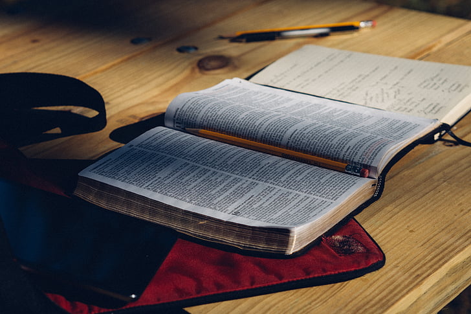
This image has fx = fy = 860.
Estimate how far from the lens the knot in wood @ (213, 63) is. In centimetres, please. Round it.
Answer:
94
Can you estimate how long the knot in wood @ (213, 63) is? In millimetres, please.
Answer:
35
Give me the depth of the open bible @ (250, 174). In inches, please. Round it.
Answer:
26
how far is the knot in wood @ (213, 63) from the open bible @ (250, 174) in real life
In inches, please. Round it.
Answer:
12
